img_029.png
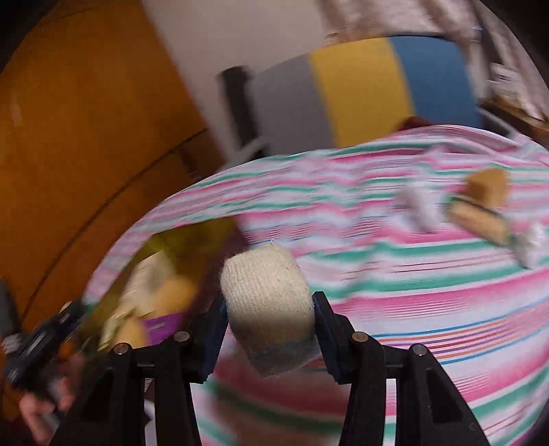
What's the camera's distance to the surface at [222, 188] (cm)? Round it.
57
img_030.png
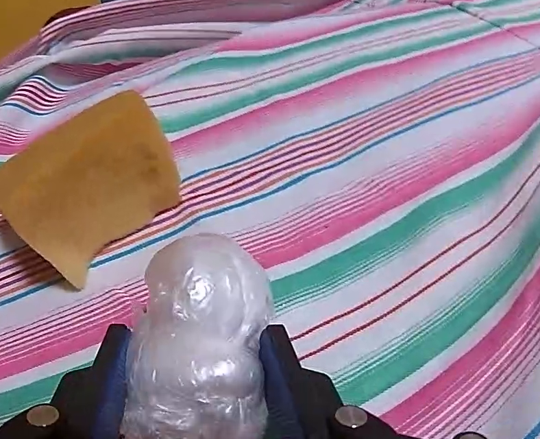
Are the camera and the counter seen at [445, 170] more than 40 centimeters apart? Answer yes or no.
No.
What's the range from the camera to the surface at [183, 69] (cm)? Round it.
27
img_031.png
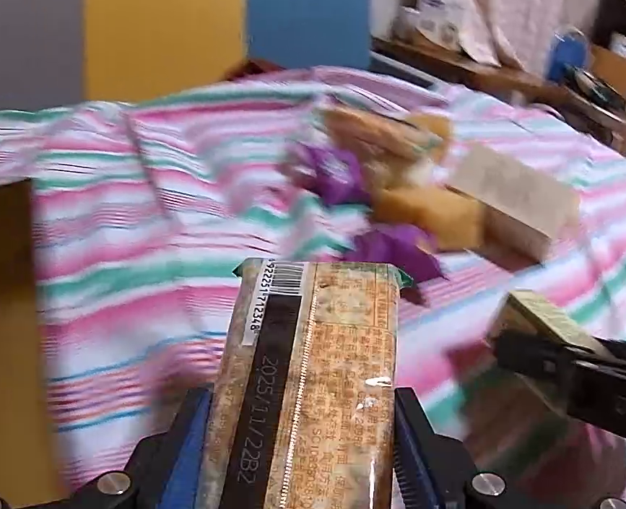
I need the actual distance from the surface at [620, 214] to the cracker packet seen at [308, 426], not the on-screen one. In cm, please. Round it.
56
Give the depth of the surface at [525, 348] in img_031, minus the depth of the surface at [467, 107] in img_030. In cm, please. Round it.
-5
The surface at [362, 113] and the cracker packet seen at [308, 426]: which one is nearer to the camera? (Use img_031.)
cracker packet seen at [308, 426]
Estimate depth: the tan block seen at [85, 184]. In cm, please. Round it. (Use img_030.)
15
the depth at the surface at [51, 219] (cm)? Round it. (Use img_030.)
14
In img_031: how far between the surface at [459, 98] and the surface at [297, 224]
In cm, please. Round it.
73
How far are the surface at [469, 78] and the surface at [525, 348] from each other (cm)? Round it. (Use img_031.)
113
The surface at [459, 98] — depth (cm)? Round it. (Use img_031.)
88
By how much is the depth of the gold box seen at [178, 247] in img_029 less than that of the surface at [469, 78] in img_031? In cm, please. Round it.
69
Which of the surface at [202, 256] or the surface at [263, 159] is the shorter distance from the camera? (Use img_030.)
surface at [202, 256]
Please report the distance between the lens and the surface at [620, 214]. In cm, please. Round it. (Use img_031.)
47
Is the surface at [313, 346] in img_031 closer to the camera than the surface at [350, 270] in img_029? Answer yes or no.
Yes.
